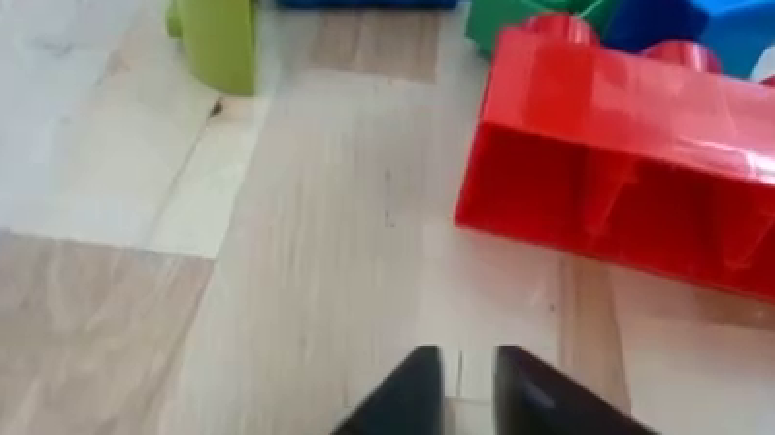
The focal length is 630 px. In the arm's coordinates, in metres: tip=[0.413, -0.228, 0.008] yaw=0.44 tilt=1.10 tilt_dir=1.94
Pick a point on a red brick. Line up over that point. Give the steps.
Red brick: pixel (686, 142)
Where the gripper would land: (462, 411)
Gap right in the image ≈ 0.042 m
Gap up in the image ≈ 0.045 m
Image right, in the arm's axes = (cos(yaw), sin(yaw)) = (cos(0.44), sin(0.44)) = (0.905, 0.426)
Image up, in the arm's axes = (-sin(yaw), cos(yaw)) = (-0.426, 0.905)
Move = gap right · image right + gap up · image up = 0.042 · (0.905, 0.426) + 0.045 · (-0.426, 0.905) = (0.019, 0.059) m
Target = tip + move = (0.413, -0.228) + (0.019, 0.059) = (0.432, -0.169) m
Distance to move = √(0.019² + 0.059²) = 0.062 m
Lined up before the move (within 0.02 m)? 0.062 ≥ 0.02, so no
